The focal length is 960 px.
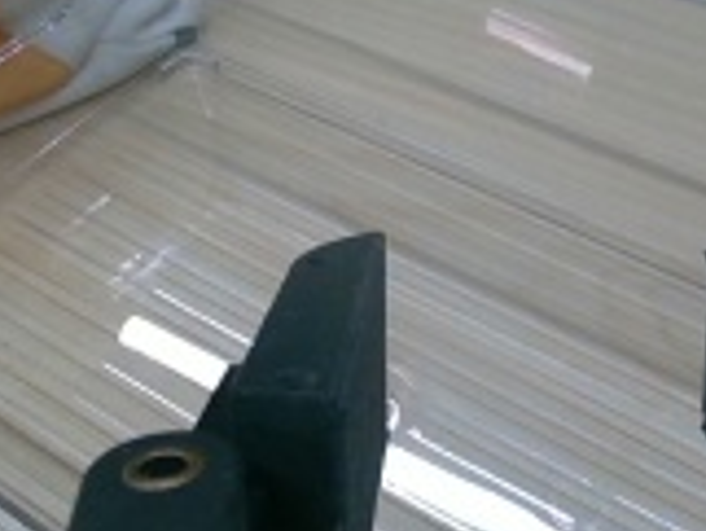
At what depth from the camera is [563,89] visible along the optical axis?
288 mm

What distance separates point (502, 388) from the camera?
21.9 centimetres

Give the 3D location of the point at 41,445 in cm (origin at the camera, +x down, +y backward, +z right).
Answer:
(4.0, -22.1, -6.8)

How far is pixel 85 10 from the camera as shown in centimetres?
28.6

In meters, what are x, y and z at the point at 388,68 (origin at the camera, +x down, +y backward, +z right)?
(-0.063, -0.302, 0.012)

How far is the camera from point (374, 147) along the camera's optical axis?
27.7cm

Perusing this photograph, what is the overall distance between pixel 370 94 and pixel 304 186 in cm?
4.4

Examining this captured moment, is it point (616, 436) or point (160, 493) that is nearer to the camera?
point (160, 493)

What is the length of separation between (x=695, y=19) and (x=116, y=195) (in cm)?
19.3

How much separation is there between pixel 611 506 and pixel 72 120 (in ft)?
0.632

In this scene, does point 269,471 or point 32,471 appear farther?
point 32,471

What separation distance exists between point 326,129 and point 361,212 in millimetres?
37

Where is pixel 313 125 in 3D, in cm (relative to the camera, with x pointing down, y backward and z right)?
(-4.2, -28.6, -1.1)

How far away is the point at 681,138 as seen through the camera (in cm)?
27.1

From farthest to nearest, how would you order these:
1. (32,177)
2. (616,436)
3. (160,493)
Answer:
1. (32,177)
2. (616,436)
3. (160,493)

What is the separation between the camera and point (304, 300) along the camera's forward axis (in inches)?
3.58

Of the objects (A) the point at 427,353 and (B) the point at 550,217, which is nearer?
(A) the point at 427,353

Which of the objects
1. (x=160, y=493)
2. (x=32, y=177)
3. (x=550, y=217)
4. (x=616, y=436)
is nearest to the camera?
(x=160, y=493)

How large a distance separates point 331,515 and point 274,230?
0.611ft

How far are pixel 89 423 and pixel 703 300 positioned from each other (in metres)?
0.148

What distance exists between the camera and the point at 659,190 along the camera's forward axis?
25.7 centimetres

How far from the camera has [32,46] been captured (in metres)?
0.280

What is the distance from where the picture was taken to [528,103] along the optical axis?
28.5 centimetres
